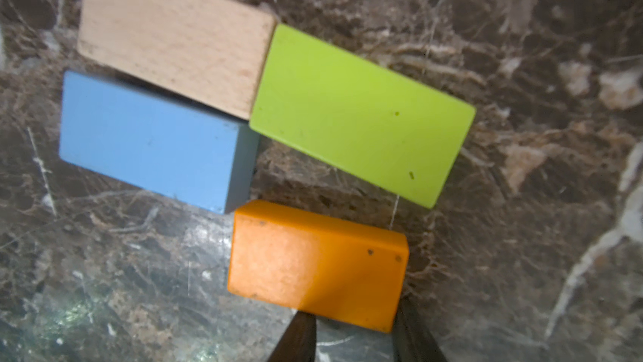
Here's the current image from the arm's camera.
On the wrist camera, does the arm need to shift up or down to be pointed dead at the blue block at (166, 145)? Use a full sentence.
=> The gripper, to aim squarely at the blue block at (166, 145), must move in the image up.
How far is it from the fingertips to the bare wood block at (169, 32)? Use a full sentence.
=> From the end effector fingertips to the bare wood block at (169, 32) it is 10.7 cm.
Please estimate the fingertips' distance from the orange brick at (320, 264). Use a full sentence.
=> Right now, the orange brick at (320, 264) is 2.8 cm from the gripper tips.
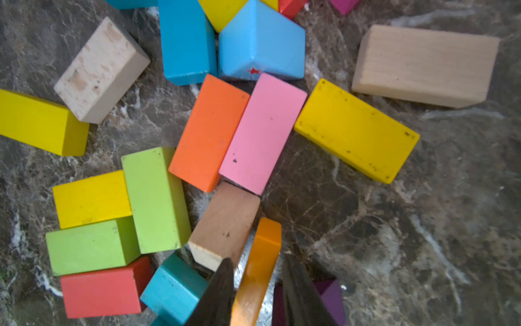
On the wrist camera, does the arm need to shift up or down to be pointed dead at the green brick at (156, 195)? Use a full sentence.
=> The gripper, to aim squarely at the green brick at (156, 195), must move in the image up.
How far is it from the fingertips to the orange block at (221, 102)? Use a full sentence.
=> From the end effector fingertips to the orange block at (221, 102) it is 8.7 cm.
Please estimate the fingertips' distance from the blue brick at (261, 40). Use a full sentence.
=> Right now, the blue brick at (261, 40) is 10.8 cm from the gripper tips.
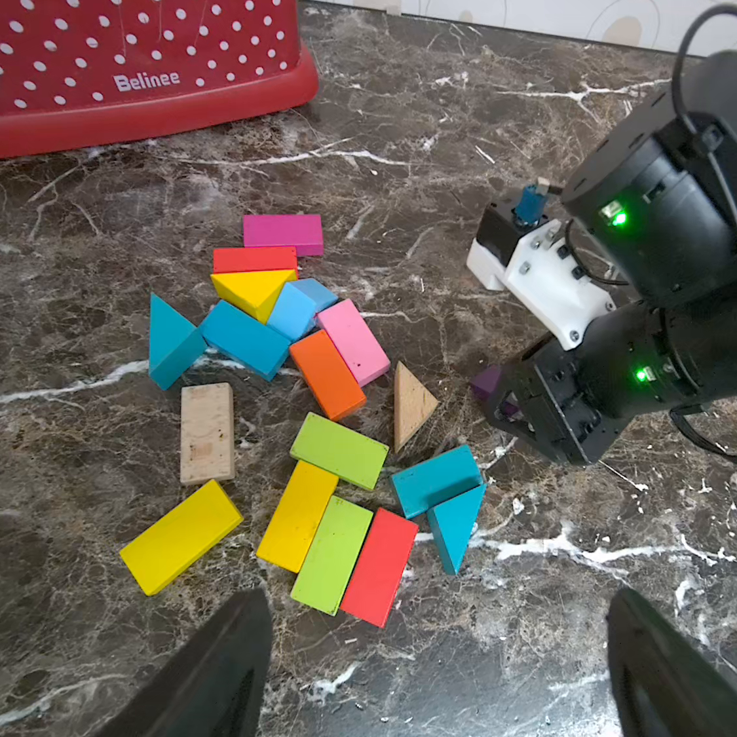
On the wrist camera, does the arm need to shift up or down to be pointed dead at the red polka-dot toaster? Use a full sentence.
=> The gripper, to aim squarely at the red polka-dot toaster, must move in the image up.
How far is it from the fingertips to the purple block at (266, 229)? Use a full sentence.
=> From the end effector fingertips to the purple block at (266, 229) it is 32.4 cm.
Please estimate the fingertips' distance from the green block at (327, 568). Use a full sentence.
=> Right now, the green block at (327, 568) is 19.9 cm from the gripper tips.
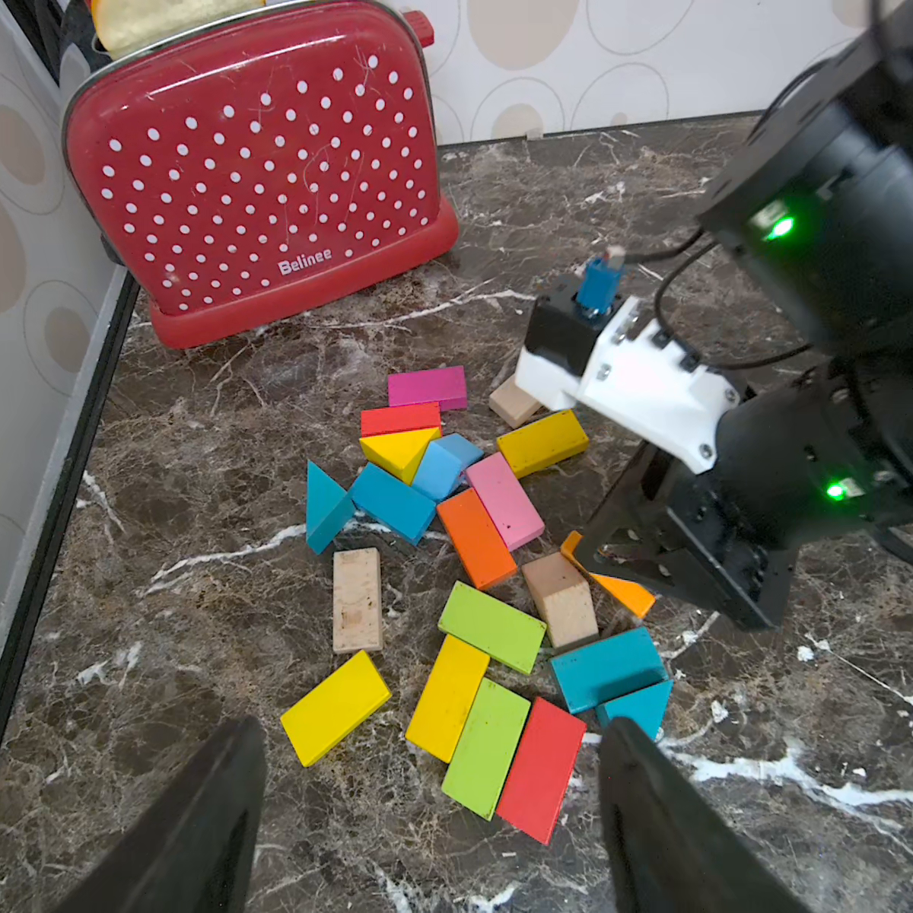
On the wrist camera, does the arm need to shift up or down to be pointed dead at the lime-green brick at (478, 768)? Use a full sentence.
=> The gripper, to aim squarely at the lime-green brick at (478, 768), must move in the image down.
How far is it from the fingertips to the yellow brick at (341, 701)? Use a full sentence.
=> From the end effector fingertips to the yellow brick at (341, 701) it is 22.8 cm.
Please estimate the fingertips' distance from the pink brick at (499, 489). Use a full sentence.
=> Right now, the pink brick at (499, 489) is 26.2 cm from the gripper tips.
